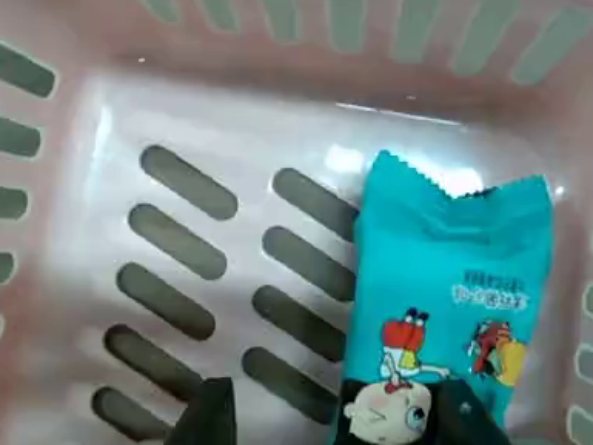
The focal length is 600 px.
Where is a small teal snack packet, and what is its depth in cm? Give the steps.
Location: (453, 267)
Endpoints: (346, 351), (512, 386)
Span in pixels = √((512 − 346)² + (386 − 351)²) = 170 px
Actual span ≈ 4.2 cm
Distance = focal length × actual span ÷ span in pixels = 600 × 4.2 ÷ 170 = 14.8 cm
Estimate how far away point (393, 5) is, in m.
0.14
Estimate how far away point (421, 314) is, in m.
0.15
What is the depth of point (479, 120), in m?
0.18
